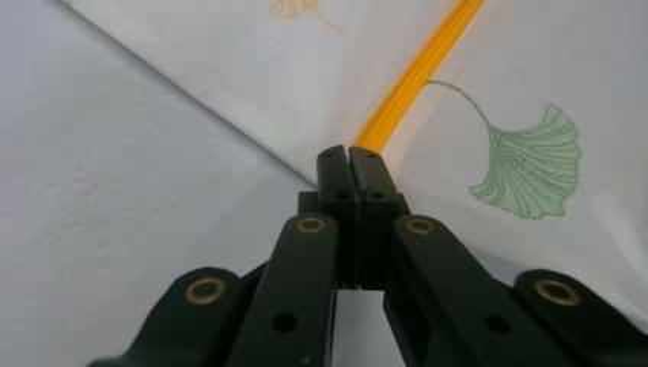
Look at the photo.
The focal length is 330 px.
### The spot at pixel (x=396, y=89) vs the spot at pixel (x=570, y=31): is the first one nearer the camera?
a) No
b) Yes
b

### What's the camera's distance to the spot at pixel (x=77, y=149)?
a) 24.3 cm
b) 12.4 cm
b

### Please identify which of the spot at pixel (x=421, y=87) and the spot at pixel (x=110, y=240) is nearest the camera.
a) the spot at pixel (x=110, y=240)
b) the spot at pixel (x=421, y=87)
a

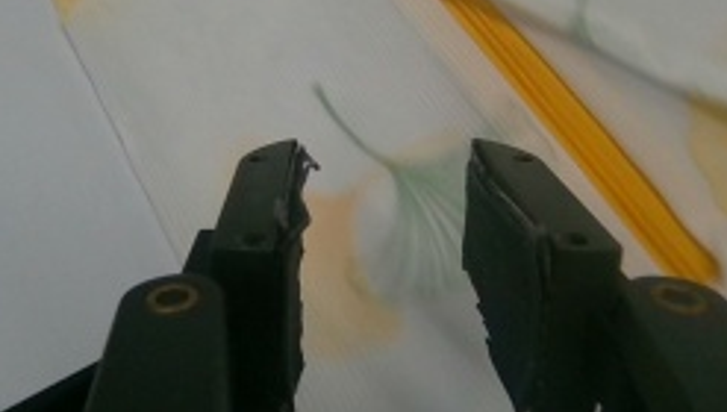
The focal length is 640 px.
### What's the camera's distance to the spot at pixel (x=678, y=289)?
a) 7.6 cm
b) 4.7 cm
a

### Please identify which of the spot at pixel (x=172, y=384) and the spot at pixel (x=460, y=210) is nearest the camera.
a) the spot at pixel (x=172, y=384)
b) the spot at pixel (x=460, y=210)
a

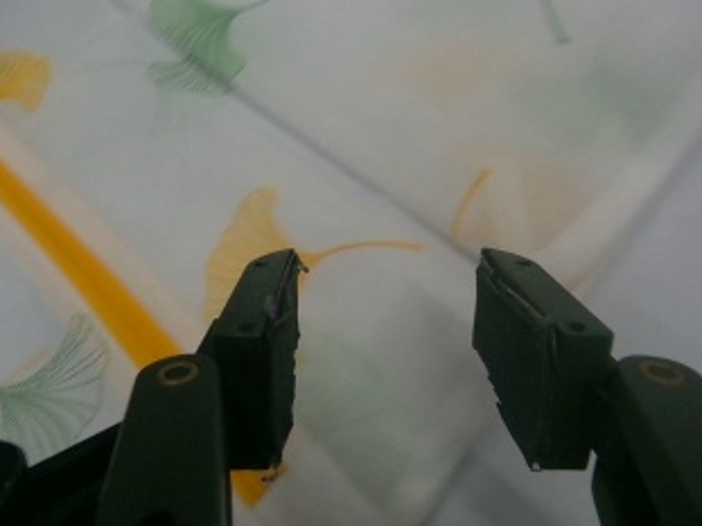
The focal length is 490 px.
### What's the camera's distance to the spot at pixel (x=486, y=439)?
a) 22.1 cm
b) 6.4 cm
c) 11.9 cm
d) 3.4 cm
c

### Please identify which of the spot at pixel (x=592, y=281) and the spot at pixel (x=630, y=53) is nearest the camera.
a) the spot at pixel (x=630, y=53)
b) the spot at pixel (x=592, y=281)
b

